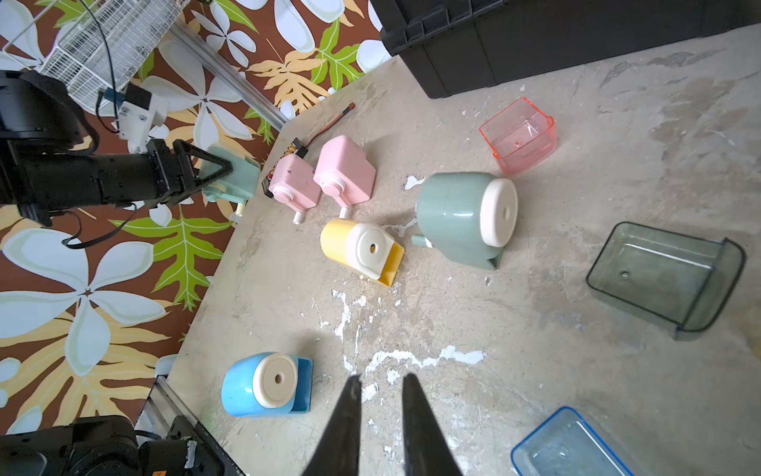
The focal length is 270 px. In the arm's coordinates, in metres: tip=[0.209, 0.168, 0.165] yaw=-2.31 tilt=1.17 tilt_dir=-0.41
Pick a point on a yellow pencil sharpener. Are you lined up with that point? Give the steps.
Yellow pencil sharpener: at (358, 245)
Where the gripper would land if lowered vertically: (508, 412)
Offset right in the image ≈ -0.083 m
Offset up in the image ≈ 0.126 m
Image right, in the arm's axes = (cos(yaw), sin(yaw)) = (cos(-2.31), sin(-2.31)) = (-0.674, -0.739)
Image up, in the arm's axes = (-sin(yaw), cos(yaw)) = (0.739, -0.674)
Move = offset right * image right + offset up * image up = -0.083 * (-0.674, -0.739) + 0.126 * (0.739, -0.674) = (0.149, -0.024) m
Target = tip + move = (0.209, 0.168) + (0.149, -0.024) = (0.358, 0.144) m
Length of the move = sqrt(0.149^2 + (-0.024)^2) = 0.151 m
Lined up (within 0.02 m)? 0.151 >= 0.02, so no
